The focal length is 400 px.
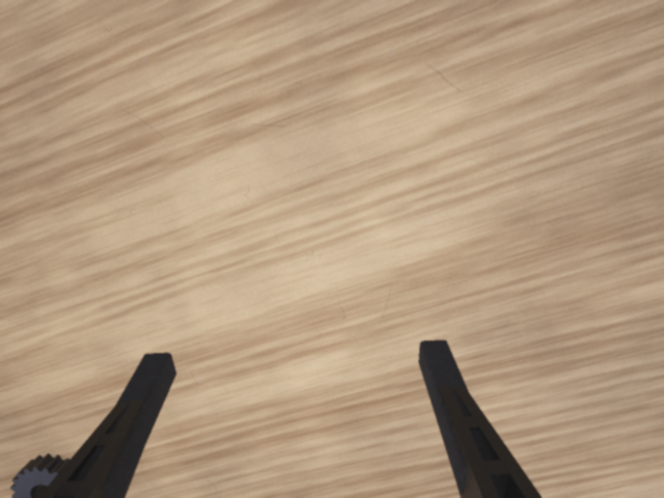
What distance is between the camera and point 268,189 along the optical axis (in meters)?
0.18

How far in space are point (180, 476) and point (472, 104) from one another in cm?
23.8

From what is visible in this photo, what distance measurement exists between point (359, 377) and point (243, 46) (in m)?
0.16

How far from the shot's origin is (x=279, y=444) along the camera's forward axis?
0.695 feet

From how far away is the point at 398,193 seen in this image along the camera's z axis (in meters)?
0.17

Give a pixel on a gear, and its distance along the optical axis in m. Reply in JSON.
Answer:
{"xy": [36, 475], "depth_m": 0.215}

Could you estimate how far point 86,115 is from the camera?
0.17 m

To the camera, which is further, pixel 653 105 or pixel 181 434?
pixel 181 434

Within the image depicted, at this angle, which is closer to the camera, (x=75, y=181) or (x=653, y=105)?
(x=653, y=105)

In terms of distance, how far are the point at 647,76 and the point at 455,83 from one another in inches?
2.87

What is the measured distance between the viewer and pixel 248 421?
0.21 meters

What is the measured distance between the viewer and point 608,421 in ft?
0.65

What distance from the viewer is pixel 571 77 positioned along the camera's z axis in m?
0.16

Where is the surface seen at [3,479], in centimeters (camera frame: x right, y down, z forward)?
(-18.7, 13.2, 23.0)

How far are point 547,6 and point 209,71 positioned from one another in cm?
13.3

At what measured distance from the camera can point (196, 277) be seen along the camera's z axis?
0.19 m

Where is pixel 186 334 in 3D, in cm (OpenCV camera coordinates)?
(-7.2, 4.2, 19.8)
